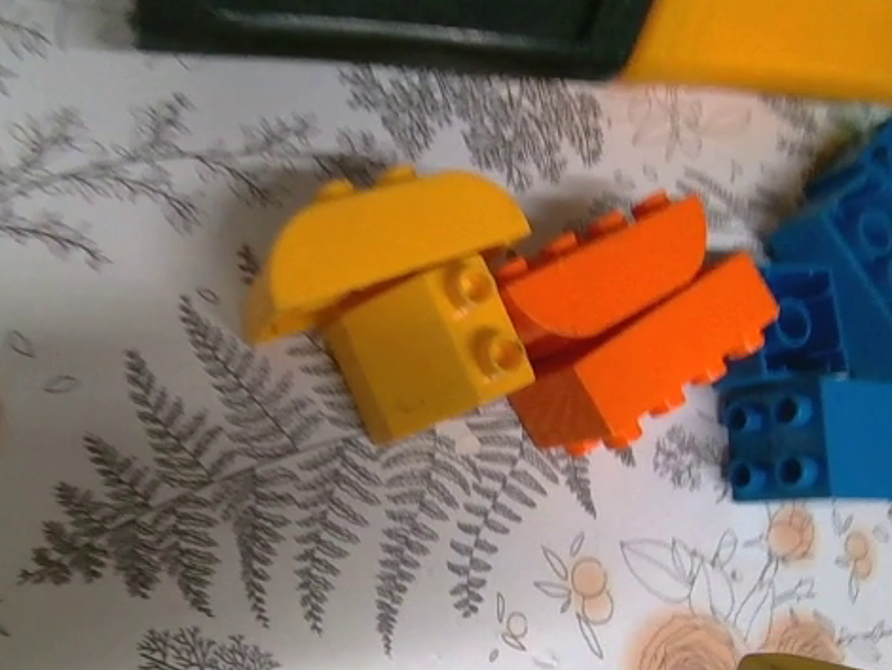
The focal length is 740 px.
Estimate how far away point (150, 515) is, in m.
0.164
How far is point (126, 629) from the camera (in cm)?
15.9
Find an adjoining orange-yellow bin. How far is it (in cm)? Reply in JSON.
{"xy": [805, 31], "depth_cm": 19.3}
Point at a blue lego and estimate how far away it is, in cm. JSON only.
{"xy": [805, 435], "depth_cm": 19.2}
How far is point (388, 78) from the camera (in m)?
0.198
